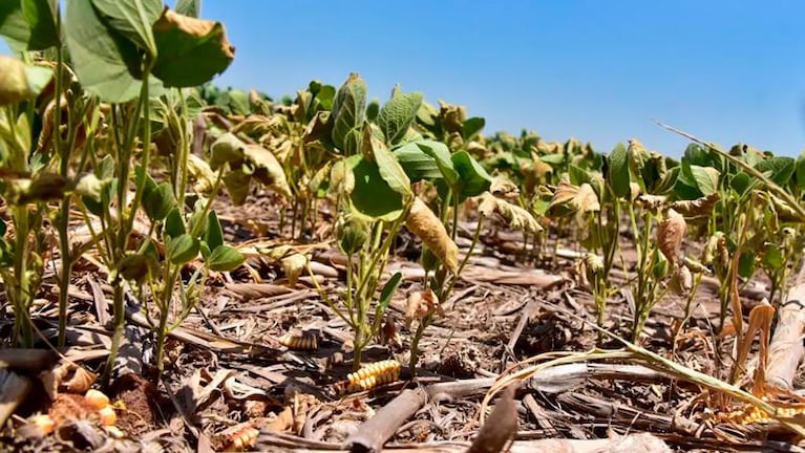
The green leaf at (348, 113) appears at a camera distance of 0.841 m.
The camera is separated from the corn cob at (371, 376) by 0.850 m.
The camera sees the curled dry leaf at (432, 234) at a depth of 0.778 m.
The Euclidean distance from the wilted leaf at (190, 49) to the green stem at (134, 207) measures 0.117 m.
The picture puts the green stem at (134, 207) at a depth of 0.712 m.
